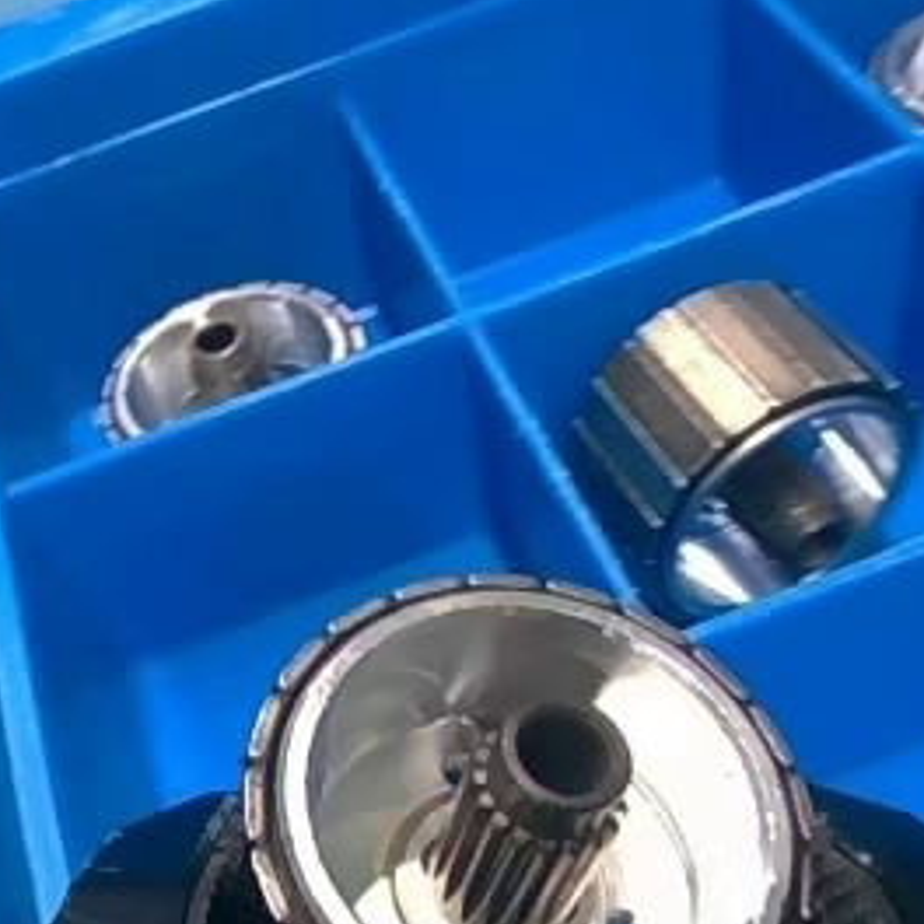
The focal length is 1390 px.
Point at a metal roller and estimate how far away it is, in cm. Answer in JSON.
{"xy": [526, 813], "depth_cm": 8.0}
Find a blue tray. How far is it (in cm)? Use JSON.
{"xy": [540, 92], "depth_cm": 18.6}
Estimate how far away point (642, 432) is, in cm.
14.5
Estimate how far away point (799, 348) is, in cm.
14.1
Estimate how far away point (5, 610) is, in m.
0.139
